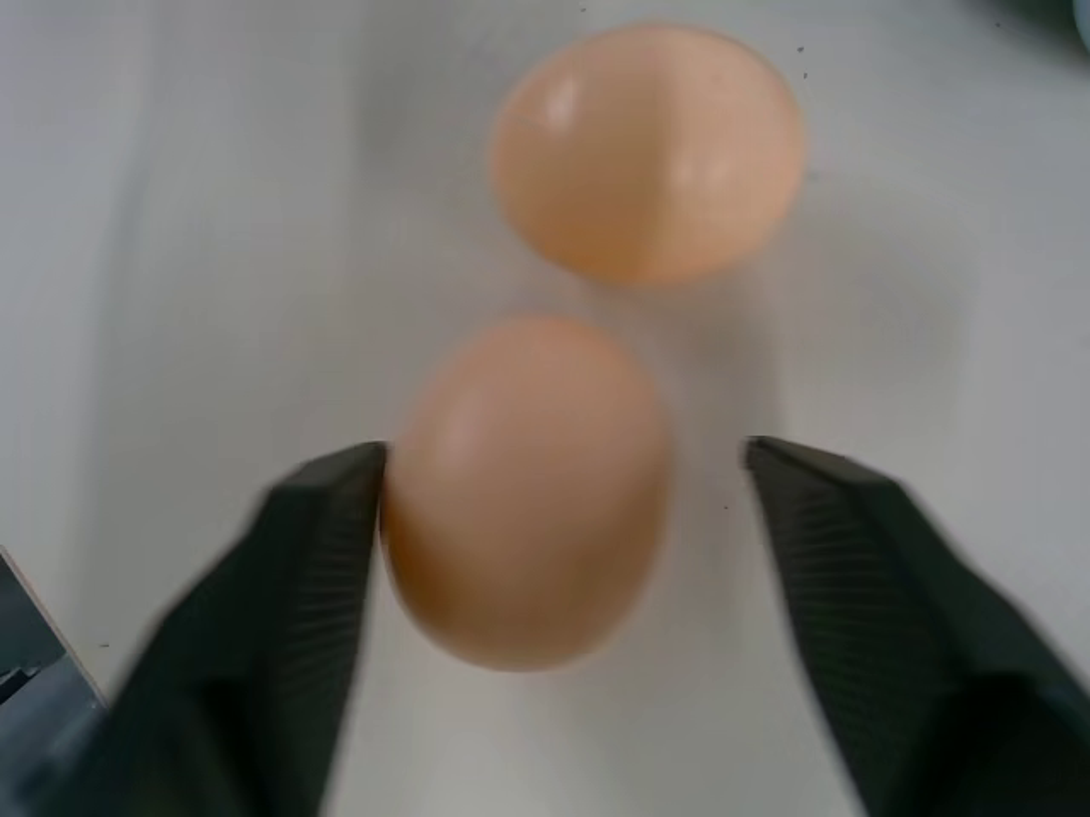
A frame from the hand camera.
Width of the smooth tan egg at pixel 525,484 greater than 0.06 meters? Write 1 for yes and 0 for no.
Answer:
0
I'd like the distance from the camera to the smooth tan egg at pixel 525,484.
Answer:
About 0.081 meters
